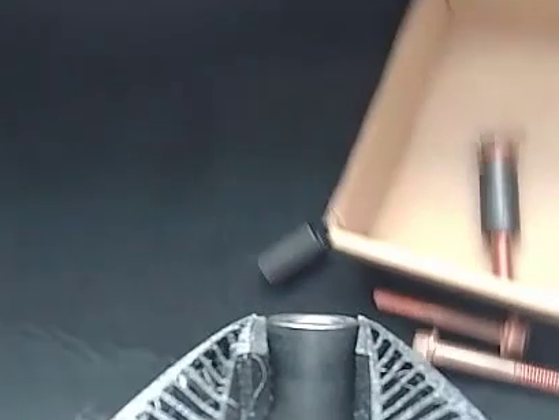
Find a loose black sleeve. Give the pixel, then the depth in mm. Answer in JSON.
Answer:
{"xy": [293, 253], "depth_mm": 331}

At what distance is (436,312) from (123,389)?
19.1 cm

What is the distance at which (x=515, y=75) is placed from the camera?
30.6 cm

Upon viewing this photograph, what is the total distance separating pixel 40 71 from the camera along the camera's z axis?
0.47m

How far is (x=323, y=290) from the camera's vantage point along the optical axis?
32.6cm

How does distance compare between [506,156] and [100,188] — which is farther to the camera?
[100,188]

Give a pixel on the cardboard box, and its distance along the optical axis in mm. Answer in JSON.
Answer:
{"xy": [423, 156], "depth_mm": 317}

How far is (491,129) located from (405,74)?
0.05m

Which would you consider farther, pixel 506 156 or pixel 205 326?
pixel 205 326

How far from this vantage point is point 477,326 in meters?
0.28

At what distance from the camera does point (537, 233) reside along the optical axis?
28.3 centimetres

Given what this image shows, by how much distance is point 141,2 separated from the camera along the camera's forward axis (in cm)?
43.8

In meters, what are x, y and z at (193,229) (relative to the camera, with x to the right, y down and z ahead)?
(-0.051, 0.012, 0.373)

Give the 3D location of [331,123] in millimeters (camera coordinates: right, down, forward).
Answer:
(29, -48, 351)

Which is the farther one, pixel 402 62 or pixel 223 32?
pixel 223 32

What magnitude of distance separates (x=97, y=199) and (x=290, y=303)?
15.9 centimetres

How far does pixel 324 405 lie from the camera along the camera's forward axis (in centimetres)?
12.2

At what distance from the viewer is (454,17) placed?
0.33 metres

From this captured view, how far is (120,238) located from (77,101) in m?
0.11
